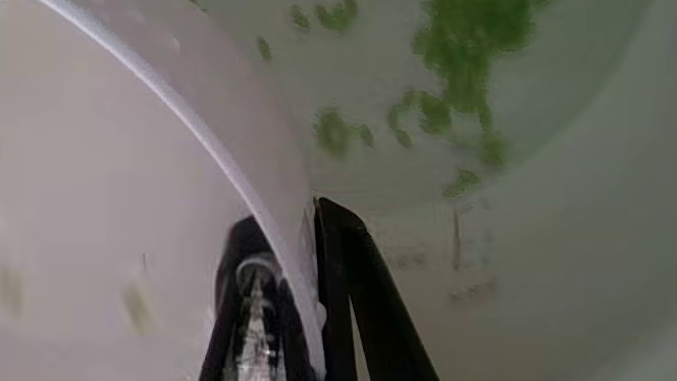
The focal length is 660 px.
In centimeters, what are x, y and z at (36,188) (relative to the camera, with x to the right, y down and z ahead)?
(-8.1, -0.1, 16.7)

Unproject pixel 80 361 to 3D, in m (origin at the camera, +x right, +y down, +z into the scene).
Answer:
(-0.074, 0.049, 0.176)

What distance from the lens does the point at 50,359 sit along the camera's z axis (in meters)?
0.176

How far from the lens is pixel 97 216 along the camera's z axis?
168 mm

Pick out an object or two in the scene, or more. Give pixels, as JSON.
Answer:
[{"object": "grey pot", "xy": [654, 285]}]

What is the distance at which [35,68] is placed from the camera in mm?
149

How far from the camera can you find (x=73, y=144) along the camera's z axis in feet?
0.526

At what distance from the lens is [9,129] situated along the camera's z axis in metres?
0.159

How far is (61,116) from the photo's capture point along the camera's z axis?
0.156 m

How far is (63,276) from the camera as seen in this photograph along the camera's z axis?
173 millimetres

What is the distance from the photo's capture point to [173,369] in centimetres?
17.1
